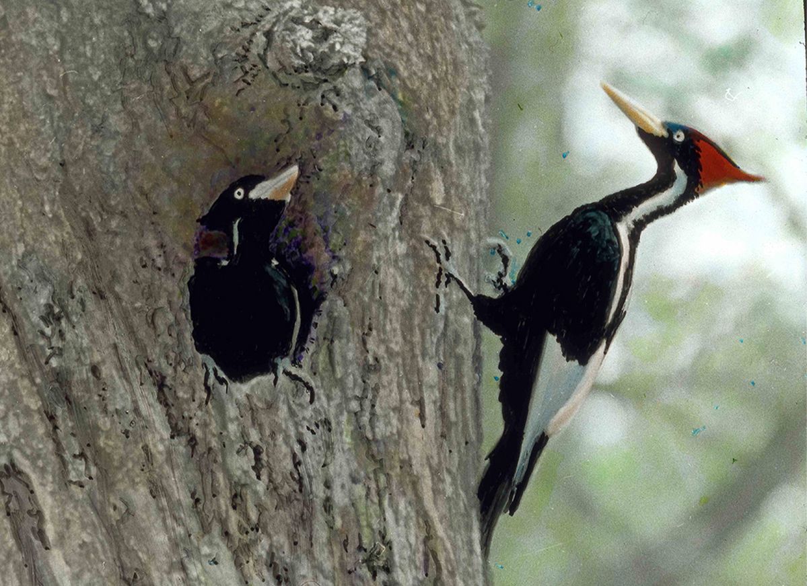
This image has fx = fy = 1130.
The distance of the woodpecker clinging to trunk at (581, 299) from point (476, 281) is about 10 centimeters.
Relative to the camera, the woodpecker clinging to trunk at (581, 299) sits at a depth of 102 centimeters.
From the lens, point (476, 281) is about 101 centimeters away.
